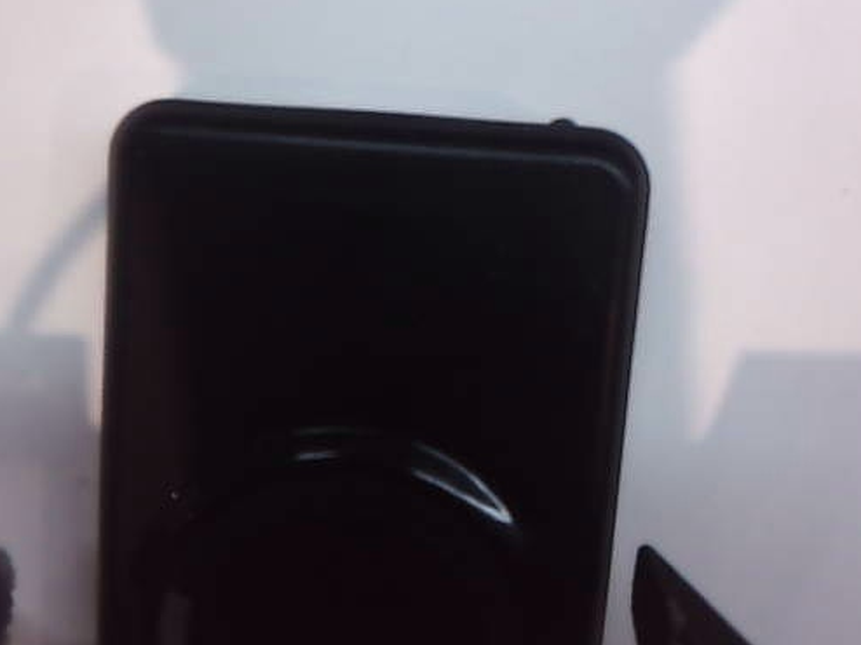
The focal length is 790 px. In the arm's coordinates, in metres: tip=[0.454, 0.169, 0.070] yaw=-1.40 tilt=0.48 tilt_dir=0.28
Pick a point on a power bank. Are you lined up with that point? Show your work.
Power bank: pixel (375, 398)
Going straight down, the gripper lands at: (319, 563)
Error right in the image ≈ 0.006 m
Error up in the image ≈ 0.019 m
Image right, in the arm's axes = (cos(yaw), sin(yaw)) = (cos(-1.40), sin(-1.40)) = (0.170, -0.985)
Image up, in the arm's axes = (-sin(yaw), cos(yaw)) = (0.985, 0.170)
Move = error right · image right + error up · image up = 0.006 · (0.170, -0.985) + 0.019 · (0.985, 0.170) = (0.020, -0.003) m
Target = tip + move = (0.454, 0.169) + (0.020, -0.003) = (0.474, 0.166) m
Length of the move = √(0.020² + (-0.003)²) = 0.02022 m
Lined up (within 0.02 m)? 0.02022 ≥ 0.02, so no
